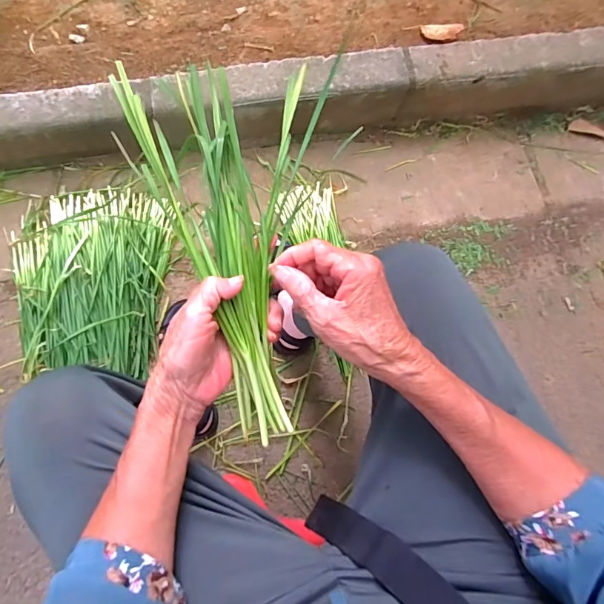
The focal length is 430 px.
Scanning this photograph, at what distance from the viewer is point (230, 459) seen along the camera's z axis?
75.7cm

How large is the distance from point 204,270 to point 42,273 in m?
0.566

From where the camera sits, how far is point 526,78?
869mm

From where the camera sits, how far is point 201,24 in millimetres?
915

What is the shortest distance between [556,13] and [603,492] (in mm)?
1109

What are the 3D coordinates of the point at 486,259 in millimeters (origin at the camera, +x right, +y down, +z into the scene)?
(349, -89, 893)

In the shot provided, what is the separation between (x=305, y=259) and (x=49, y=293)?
602 mm

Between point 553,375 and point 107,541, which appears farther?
point 553,375

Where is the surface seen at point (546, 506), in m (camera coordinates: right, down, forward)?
(0.152, 0.126, 0.320)

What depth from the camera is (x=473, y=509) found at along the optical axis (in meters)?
0.364

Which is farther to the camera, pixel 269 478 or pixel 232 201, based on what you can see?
pixel 269 478

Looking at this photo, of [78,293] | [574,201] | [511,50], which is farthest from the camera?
[574,201]

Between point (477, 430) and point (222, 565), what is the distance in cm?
21.7

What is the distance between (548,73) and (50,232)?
1.010 metres

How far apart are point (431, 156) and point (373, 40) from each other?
0.314m

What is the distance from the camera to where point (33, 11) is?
0.854 meters

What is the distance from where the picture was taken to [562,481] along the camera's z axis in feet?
1.063

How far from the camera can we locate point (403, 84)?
0.818 metres

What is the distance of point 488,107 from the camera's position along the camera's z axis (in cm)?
94.4

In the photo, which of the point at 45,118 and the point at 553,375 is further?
the point at 553,375

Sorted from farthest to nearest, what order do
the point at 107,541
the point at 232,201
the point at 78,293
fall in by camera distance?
the point at 78,293
the point at 232,201
the point at 107,541

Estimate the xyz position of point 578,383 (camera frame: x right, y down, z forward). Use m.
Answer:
(0.472, 0.132, 0.856)

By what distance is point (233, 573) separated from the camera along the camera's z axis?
0.359 metres
